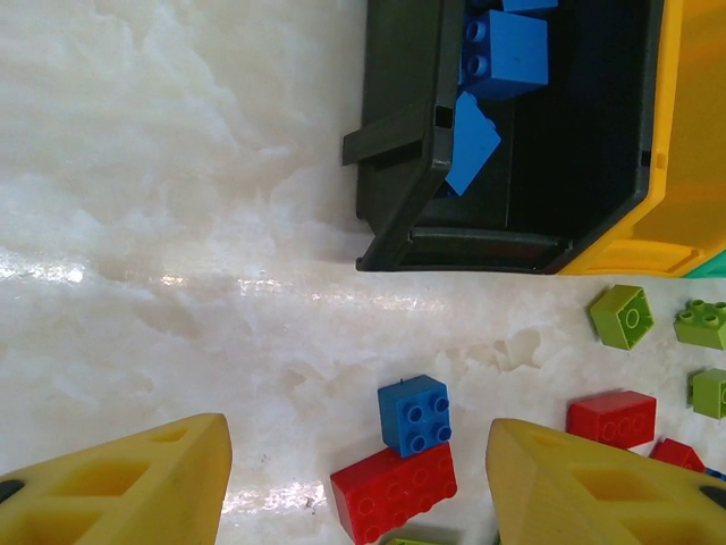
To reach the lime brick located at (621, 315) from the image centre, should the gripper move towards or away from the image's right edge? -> Towards.
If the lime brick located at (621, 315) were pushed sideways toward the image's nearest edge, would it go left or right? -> Right.
